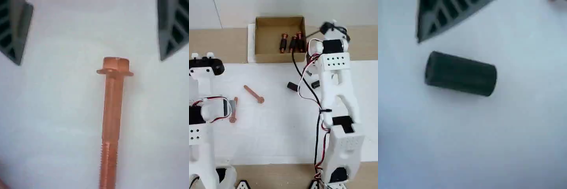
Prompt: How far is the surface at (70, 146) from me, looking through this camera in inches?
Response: 9.6 inches.

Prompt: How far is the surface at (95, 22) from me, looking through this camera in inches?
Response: 9.1 inches.

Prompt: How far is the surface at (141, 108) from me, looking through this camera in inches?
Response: 9.6 inches.

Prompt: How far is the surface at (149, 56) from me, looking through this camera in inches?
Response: 9.3 inches.

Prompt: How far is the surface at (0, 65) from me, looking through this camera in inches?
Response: 9.2 inches.

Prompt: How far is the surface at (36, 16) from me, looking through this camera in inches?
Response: 9.0 inches.

